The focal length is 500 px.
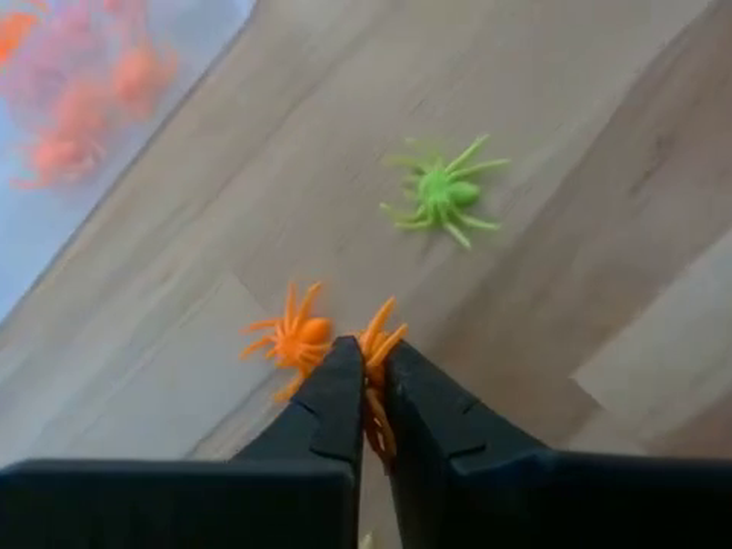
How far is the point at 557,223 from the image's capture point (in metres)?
0.135

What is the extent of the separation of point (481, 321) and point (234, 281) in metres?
0.073

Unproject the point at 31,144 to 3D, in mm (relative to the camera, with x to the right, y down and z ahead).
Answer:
(-120, -47, 167)

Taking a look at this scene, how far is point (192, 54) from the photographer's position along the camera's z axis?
16.0cm

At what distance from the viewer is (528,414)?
5.13 inches

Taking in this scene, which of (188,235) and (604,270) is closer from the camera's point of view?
(604,270)

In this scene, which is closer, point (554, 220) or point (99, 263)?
point (554, 220)

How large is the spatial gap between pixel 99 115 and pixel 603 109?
0.517 feet

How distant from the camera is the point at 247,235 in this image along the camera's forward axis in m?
0.149

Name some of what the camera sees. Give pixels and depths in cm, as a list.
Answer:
- orange spider (298, 334): 14.1 cm

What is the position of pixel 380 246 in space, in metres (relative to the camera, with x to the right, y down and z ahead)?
(0.004, -0.008, 0.142)

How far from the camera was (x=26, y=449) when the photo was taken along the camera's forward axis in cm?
15.2

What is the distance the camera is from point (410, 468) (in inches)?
2.96

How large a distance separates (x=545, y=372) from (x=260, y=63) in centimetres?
12.6

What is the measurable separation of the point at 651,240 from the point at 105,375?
0.162m

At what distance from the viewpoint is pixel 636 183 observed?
0.438 ft

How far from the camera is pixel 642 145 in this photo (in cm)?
13.5
